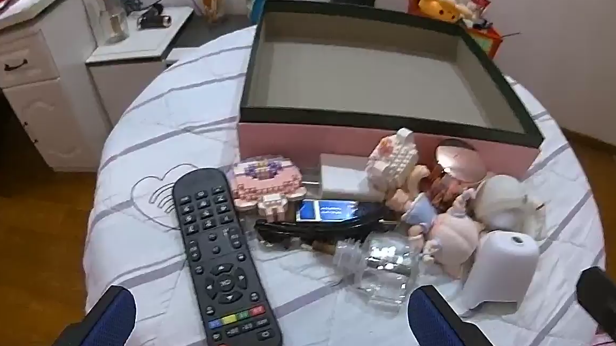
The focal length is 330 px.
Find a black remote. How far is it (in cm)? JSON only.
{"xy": [242, 330], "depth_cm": 18.3}
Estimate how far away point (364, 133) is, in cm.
24.0
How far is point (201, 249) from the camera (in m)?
0.216
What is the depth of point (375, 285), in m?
0.211
